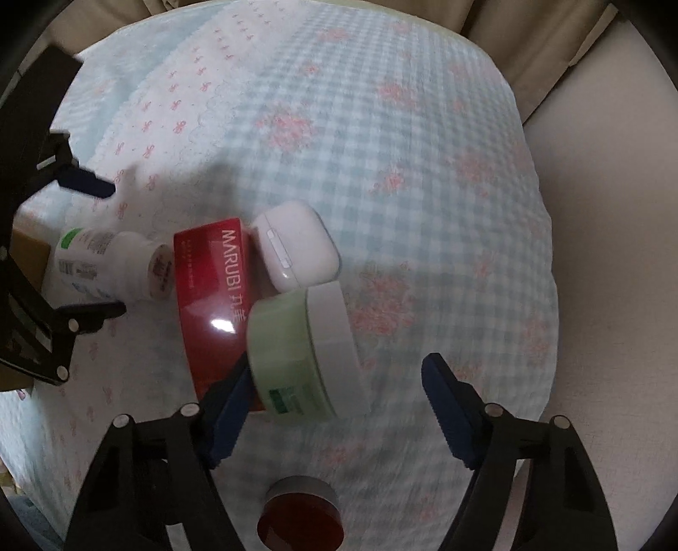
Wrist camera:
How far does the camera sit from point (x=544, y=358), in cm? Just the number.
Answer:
17.0
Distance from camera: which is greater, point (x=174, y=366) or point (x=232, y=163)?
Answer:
point (x=232, y=163)
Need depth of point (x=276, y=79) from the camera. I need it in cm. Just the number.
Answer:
18.1
